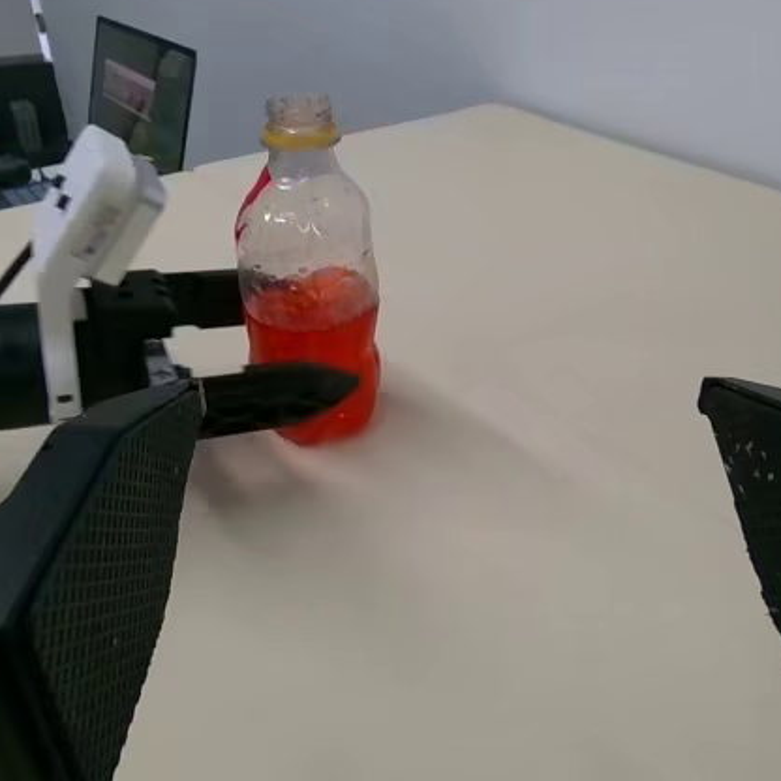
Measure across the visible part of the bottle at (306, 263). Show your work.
True size ≈ 15.2 cm
Edges: (285, 98), (329, 439)
Size in the image = √((329 − 285)² + (439 − 98)²) = 344 px
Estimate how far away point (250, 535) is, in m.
0.297
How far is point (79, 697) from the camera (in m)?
0.063
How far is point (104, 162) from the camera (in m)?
0.244
